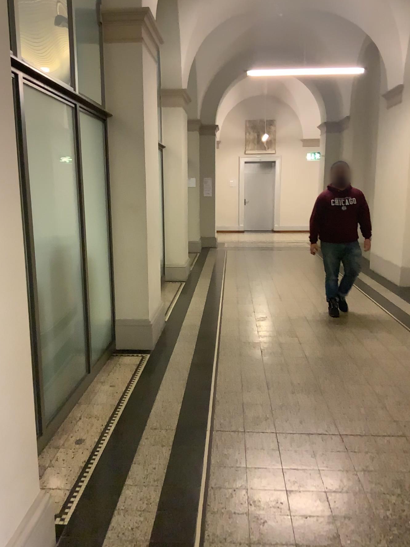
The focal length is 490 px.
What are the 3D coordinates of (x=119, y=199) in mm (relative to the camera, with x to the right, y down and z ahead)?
(-792, -685, 4502)

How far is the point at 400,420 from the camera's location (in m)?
3.27

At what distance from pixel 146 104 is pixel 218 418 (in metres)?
2.80

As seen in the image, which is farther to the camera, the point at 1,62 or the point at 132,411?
the point at 132,411

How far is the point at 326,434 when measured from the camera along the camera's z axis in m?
3.10

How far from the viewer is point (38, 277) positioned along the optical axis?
9.54 ft

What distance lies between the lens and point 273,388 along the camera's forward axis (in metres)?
3.80

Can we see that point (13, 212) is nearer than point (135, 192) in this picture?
Yes

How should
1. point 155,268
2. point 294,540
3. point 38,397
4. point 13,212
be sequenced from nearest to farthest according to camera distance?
point 13,212, point 38,397, point 294,540, point 155,268

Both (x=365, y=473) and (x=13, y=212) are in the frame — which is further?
(x=365, y=473)

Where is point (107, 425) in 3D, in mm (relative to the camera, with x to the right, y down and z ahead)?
(-643, 999, 3229)

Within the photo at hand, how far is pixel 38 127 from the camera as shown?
2.85 meters

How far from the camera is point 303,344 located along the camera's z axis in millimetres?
4827

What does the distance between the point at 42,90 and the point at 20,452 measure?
6.71 feet

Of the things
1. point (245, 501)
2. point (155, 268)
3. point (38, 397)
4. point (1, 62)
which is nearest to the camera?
point (1, 62)

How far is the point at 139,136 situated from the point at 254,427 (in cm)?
271

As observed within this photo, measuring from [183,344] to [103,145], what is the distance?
6.65ft

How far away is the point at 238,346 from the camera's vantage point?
476 centimetres

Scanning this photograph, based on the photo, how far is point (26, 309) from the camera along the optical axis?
180 centimetres

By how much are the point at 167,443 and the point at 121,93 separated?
9.89 feet

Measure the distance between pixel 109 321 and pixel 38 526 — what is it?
2794mm

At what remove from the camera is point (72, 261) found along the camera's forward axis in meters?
3.56

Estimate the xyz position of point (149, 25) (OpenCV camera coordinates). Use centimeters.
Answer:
(-49, -217, 428)
